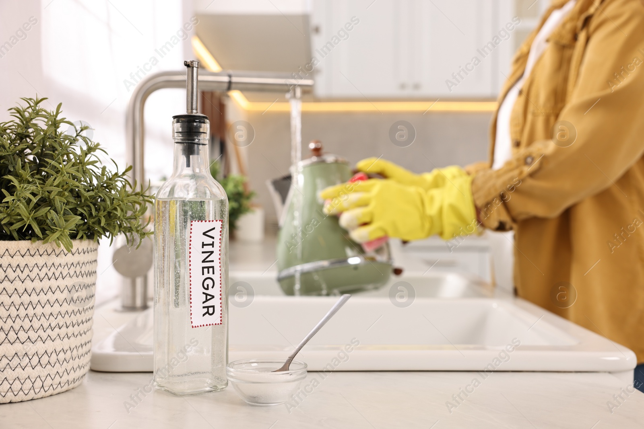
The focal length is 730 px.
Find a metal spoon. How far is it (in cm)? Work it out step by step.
Pixel: (315, 331)
Opposite edges: (277, 372), (347, 293)
Size in pixels = sqrt((347 - 277)**2 + (372 - 293)**2) = 106 px
True size ~ 9.2 cm
Distance = focal length * true size / size in pixels = 730 * 9.2 / 106 = 63.4 cm
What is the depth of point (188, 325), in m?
0.59
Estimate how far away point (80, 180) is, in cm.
61.4
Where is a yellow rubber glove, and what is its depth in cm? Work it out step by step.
Pixel: (402, 209)
Opposite edges: (324, 208), (475, 212)
Size in pixels = sqrt((475 - 324)**2 + (212 - 208)**2) = 151 px
True size ~ 21.5 cm
Distance = focal length * true size / size in pixels = 730 * 21.5 / 151 = 103.9 cm
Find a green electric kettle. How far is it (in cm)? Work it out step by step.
Pixel: (323, 237)
Opposite edges: (309, 144), (337, 292)
Size in pixels = sqrt((337 - 309)**2 + (292 - 144)**2) = 151 px
True size ~ 21.1 cm
Distance = focal length * true size / size in pixels = 730 * 21.1 / 151 = 102.0 cm
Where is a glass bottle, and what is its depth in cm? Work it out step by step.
Pixel: (190, 261)
Opposite edges: (190, 393), (192, 61)
Size in pixels = sqrt((192 - 190)**2 + (393 - 61)**2) = 332 px
True size ~ 27.2 cm
Distance = focal length * true size / size in pixels = 730 * 27.2 / 332 = 59.8 cm
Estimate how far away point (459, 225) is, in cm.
104.9
